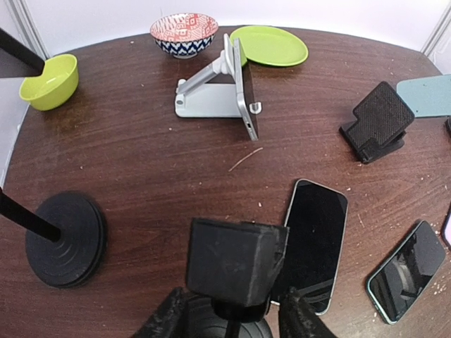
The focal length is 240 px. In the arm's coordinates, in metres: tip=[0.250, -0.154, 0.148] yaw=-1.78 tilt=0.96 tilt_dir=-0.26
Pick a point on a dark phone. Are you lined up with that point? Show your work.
Dark phone: at (315, 221)
Going straight down, the gripper lands at: (234, 299)
Gap right in the picture: about 0.102 m
Gap up in the picture: about 0.084 m
Picture right, in the arm's axes = (cos(yaw), sin(yaw)) = (cos(-1.78), sin(-1.78)) = (-0.208, -0.978)
Picture up, in the arm's axes = (-sin(yaw), cos(yaw)) = (0.978, -0.208)
Move = gap right * picture right + gap up * picture up = 0.102 * (-0.208, -0.978) + 0.084 * (0.978, -0.208) = (0.061, -0.117) m
Target = tip + move = (0.250, -0.154) + (0.061, -0.117) = (0.311, -0.271) m
Length of the move = sqrt(0.061^2 + (-0.117)^2) = 0.132 m
Lined up (within 0.02 m)? 0.132 >= 0.02, so no
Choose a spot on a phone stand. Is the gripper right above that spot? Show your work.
Phone stand: at (382, 114)
Going straight down, the gripper lands at: (234, 299)
Gap right in the picture: about 0.200 m
Gap up in the picture: about 0.203 m
Picture right, in the arm's axes = (cos(yaw), sin(yaw)) = (cos(-1.78), sin(-1.78)) = (-0.208, -0.978)
Picture up, in the arm's axes = (-sin(yaw), cos(yaw)) = (0.978, -0.208)
Move = gap right * picture right + gap up * picture up = 0.200 * (-0.208, -0.978) + 0.203 * (0.978, -0.208) = (0.157, -0.238) m
Target = tip + move = (0.250, -0.154) + (0.157, -0.238) = (0.407, -0.392) m
Length of the move = sqrt(0.157^2 + (-0.238)^2) = 0.285 m
Lined up (within 0.02 m)? 0.285 >= 0.02, so no
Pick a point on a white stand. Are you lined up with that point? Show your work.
White stand: at (199, 98)
Going straight down, the gripper lands at: (234, 299)
Gap right in the picture: about -0.040 m
Gap up in the picture: about 0.255 m
Picture right, in the arm's axes = (cos(yaw), sin(yaw)) = (cos(-1.78), sin(-1.78)) = (-0.208, -0.978)
Picture up, in the arm's axes = (-sin(yaw), cos(yaw)) = (0.978, -0.208)
Move = gap right * picture right + gap up * picture up = -0.040 * (-0.208, -0.978) + 0.255 * (0.978, -0.208) = (0.258, -0.014) m
Target = tip + move = (0.250, -0.154) + (0.258, -0.014) = (0.508, -0.168) m
Length of the move = sqrt(0.258^2 + (-0.014)^2) = 0.258 m
Lined up (within 0.02 m)? 0.258 >= 0.02, so no
